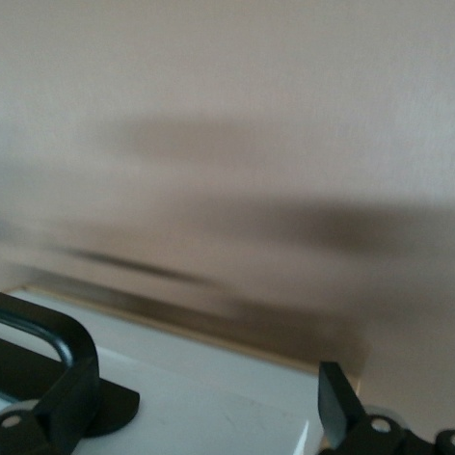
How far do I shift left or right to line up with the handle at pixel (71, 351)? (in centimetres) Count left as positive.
5.6
